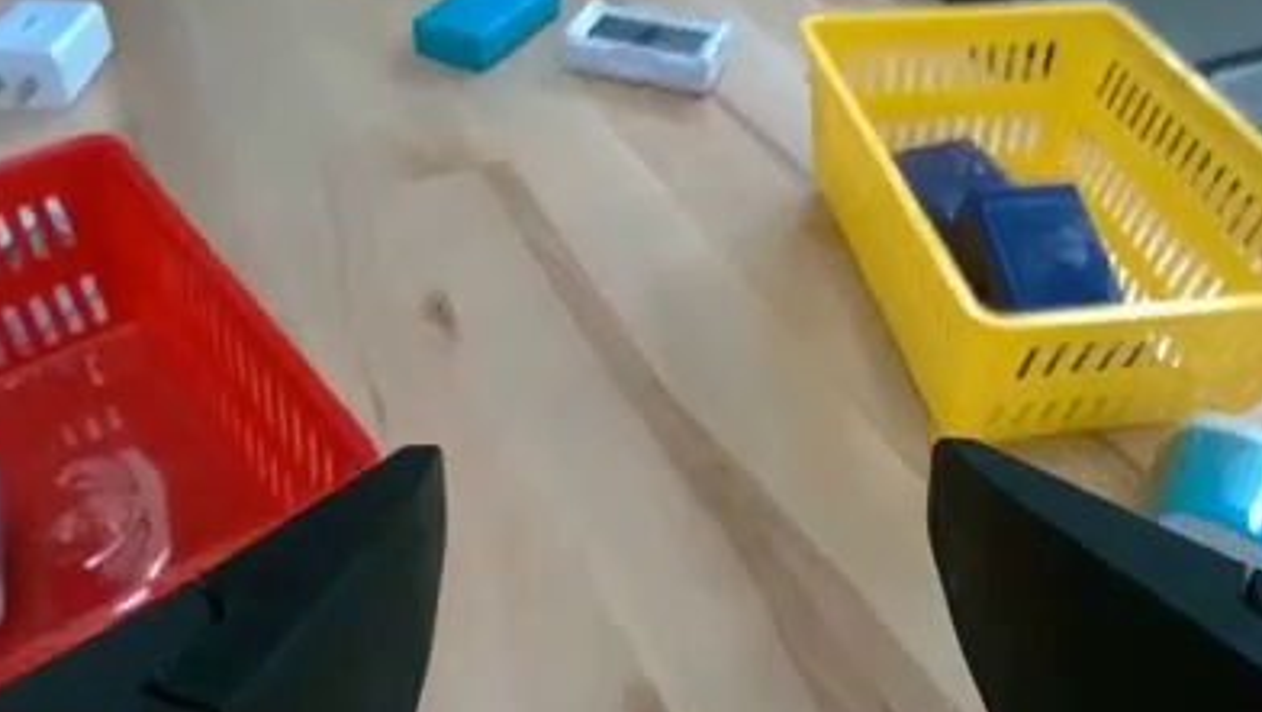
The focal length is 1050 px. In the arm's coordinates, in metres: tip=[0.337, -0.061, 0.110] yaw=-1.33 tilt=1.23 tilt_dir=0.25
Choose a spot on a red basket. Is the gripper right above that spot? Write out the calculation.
Red basket: pixel (14, 314)
Spot straight below the gripper: below the image
Gap right in the image: about -0.175 m
Gap up in the image: about 0.143 m
Image right, in the arm's axes = (cos(yaw), sin(yaw)) = (cos(-1.33), sin(-1.33)) = (0.238, -0.971)
Image up, in the arm's axes = (-sin(yaw), cos(yaw)) = (0.971, 0.238)
Move = gap right * image right + gap up * image up = -0.175 * (0.238, -0.971) + 0.143 * (0.971, 0.238) = (0.097, 0.204) m
New position = tip + move = (0.337, -0.061) + (0.097, 0.204) = (0.434, 0.143) m
Length of the move = sqrt(0.097^2 + 0.204^2) = 0.226 m
Lined up (within 0.02 m)? 0.226 >= 0.02, so no
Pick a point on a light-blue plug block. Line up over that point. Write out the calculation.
Light-blue plug block: pixel (500, 4)
Spot straight below the gripper: below the image
Gap right in the image: about -0.061 m
Gap up in the image: about 0.347 m
Image right, in the arm's axes = (cos(yaw), sin(yaw)) = (cos(-1.33), sin(-1.33)) = (0.238, -0.971)
Image up, in the arm's axes = (-sin(yaw), cos(yaw)) = (0.971, 0.238)
Move = gap right * image right + gap up * image up = -0.061 * (0.238, -0.971) + 0.347 * (0.971, 0.238) = (0.322, 0.142) m
New position = tip + move = (0.337, -0.061) + (0.322, 0.142) = (0.659, 0.081) m
Length of the move = sqrt(0.322^2 + 0.142^2) = 0.352 m
Already lined up (within 0.02 m)? 0.352 >= 0.02, so no
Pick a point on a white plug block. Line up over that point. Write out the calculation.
White plug block: pixel (33, 56)
Spot straight below the gripper: below the image
Gap right in the image: about -0.230 m
Gap up in the image: about 0.288 m
Image right, in the arm's axes = (cos(yaw), sin(yaw)) = (cos(-1.33), sin(-1.33)) = (0.238, -0.971)
Image up, in the arm's axes = (-sin(yaw), cos(yaw)) = (0.971, 0.238)
Move = gap right * image right + gap up * image up = -0.230 * (0.238, -0.971) + 0.288 * (0.971, 0.238) = (0.225, 0.292) m
New position = tip + move = (0.337, -0.061) + (0.225, 0.292) = (0.562, 0.231) m
Length of the move = sqrt(0.225^2 + 0.292^2) = 0.369 m
Already lined up (within 0.02 m)? 0.369 >= 0.02, so no
